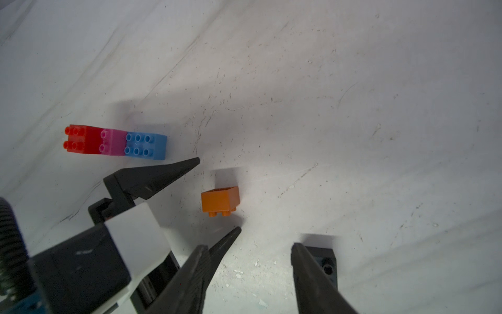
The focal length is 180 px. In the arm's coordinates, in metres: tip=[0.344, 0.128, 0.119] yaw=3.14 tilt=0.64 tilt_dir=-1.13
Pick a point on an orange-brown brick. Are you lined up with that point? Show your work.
Orange-brown brick: pixel (220, 200)
Going straight down, the gripper lands at: (277, 213)
Error right in the image: about -0.053 m
Error up in the image: about 0.015 m
Image right, in the arm's axes = (cos(yaw), sin(yaw)) = (cos(3.14), sin(3.14)) = (-1.000, 0.002)
Image up, in the arm's axes = (-sin(yaw), cos(yaw)) = (-0.002, -1.000)
Move = error right * image right + error up * image up = -0.053 * (-1.000, 0.002) + 0.015 * (-0.002, -1.000) = (0.053, -0.015) m
Target = tip + move = (0.344, 0.128) + (0.053, -0.015) = (0.397, 0.113) m
Distance to move = sqrt(0.053^2 + (-0.015)^2) = 0.055 m
Lined up (within 0.02 m)? 0.055 >= 0.02, so no
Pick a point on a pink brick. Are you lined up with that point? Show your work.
Pink brick: pixel (112, 147)
Going straight down, the gripper lands at: (277, 213)
Error right in the image: about -0.199 m
Error up in the image: about 0.070 m
Image right, in the arm's axes = (cos(yaw), sin(yaw)) = (cos(3.14), sin(3.14)) = (-1.000, 0.002)
Image up, in the arm's axes = (-sin(yaw), cos(yaw)) = (-0.002, -1.000)
Move = error right * image right + error up * image up = -0.199 * (-1.000, 0.002) + 0.070 * (-0.002, -1.000) = (0.199, -0.070) m
Target = tip + move = (0.344, 0.128) + (0.199, -0.070) = (0.543, 0.058) m
Distance to move = sqrt(0.199^2 + (-0.070)^2) = 0.211 m
Lined up (within 0.02 m)? 0.211 >= 0.02, so no
